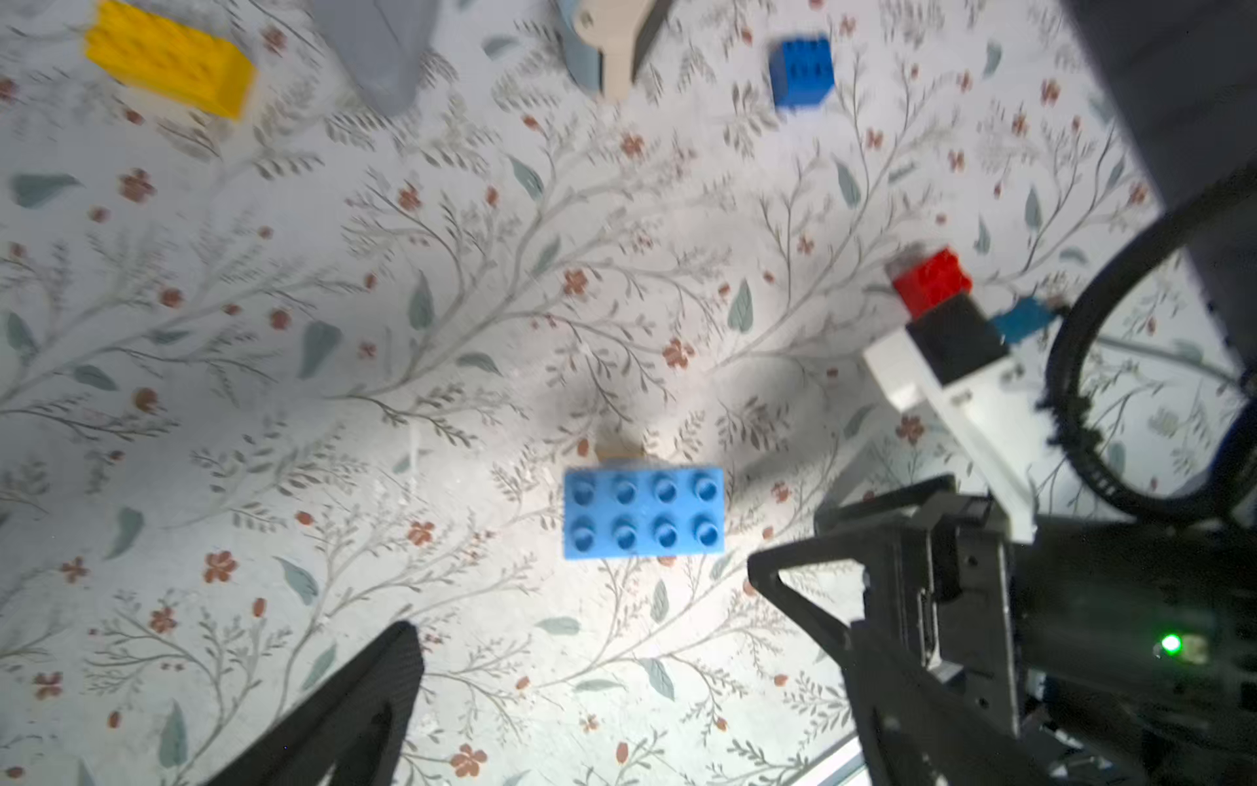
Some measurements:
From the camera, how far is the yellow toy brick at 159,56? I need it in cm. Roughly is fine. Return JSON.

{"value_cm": 23}

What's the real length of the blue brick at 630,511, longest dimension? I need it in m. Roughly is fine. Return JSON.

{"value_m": 0.06}

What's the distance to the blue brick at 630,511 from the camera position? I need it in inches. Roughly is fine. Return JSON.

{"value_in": 7}

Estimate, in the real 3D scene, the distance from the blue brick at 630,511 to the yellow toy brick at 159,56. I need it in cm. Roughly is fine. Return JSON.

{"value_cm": 33}

